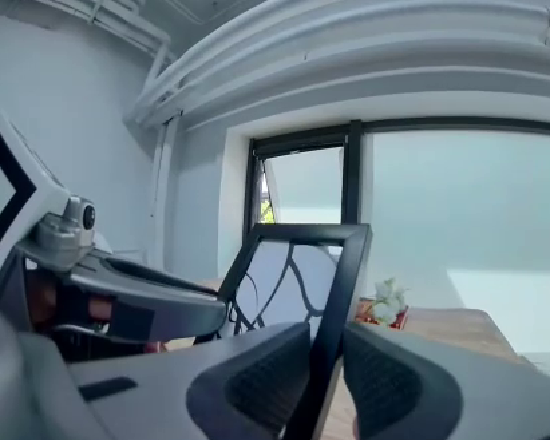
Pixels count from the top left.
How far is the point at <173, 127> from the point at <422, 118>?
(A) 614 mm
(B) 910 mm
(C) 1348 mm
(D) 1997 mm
D
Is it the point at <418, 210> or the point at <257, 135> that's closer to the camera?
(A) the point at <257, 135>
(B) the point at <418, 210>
B
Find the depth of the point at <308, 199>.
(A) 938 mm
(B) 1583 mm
B
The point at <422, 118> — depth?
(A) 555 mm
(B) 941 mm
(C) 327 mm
B
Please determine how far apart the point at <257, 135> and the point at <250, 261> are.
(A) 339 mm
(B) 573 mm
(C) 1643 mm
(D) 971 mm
C
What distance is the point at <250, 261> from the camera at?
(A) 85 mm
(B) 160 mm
B
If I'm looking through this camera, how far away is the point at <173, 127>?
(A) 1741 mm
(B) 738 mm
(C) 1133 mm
A
